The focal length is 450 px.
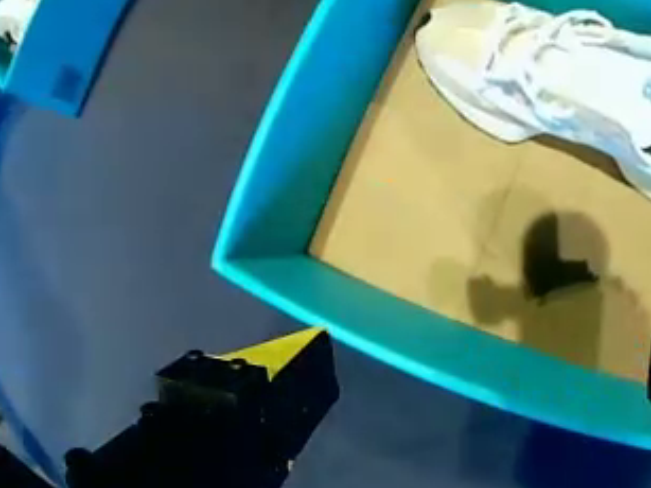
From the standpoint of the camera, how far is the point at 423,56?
32.0 centimetres

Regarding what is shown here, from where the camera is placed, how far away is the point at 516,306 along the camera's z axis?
347 millimetres

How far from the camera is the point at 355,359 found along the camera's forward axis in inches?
15.96

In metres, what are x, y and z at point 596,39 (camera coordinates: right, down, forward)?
(0.171, -0.134, 0.228)

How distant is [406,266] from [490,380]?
15.0cm

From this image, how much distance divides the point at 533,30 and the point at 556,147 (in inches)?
4.65

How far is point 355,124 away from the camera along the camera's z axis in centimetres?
38.2

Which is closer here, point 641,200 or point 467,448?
point 641,200

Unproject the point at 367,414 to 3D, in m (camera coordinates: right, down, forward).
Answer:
(0.030, 0.161, 0.404)

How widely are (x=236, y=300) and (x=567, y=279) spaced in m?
0.315

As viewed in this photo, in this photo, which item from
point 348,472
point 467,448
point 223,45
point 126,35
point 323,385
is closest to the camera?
point 323,385

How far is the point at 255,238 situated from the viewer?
32.0 cm

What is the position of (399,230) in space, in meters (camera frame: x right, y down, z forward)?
(0.064, -0.012, 0.381)

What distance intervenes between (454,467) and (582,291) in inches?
8.13

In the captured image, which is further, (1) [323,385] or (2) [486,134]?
(2) [486,134]

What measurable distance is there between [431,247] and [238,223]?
0.170m

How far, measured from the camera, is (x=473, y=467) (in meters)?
0.369

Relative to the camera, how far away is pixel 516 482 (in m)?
0.356

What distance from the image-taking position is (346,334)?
25.9cm

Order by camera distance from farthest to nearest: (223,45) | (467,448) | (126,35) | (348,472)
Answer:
(126,35), (223,45), (348,472), (467,448)

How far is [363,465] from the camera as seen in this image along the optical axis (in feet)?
1.341

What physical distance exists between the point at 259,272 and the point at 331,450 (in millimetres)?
224

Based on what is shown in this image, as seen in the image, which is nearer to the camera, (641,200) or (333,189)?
(641,200)
